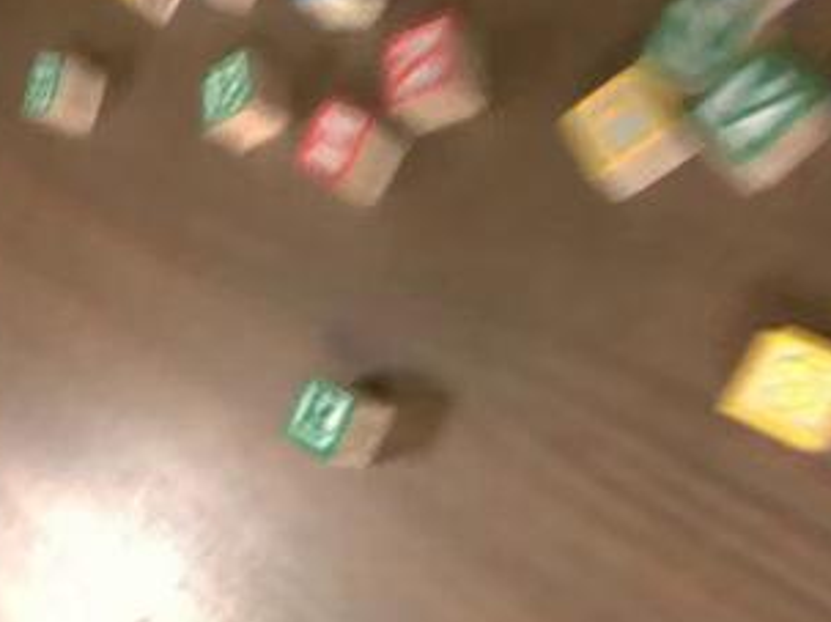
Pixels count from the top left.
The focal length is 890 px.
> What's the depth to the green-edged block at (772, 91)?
293 mm
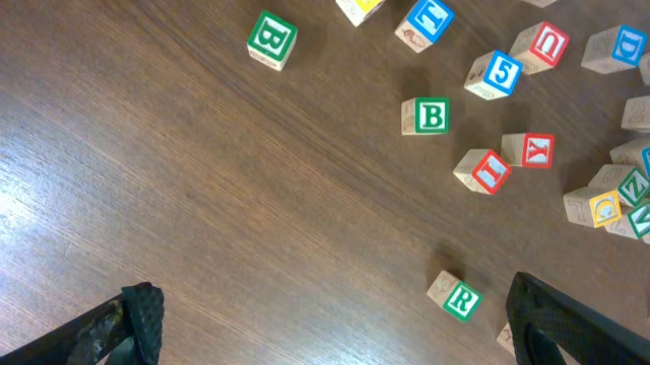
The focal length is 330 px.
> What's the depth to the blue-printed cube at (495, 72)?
283 mm
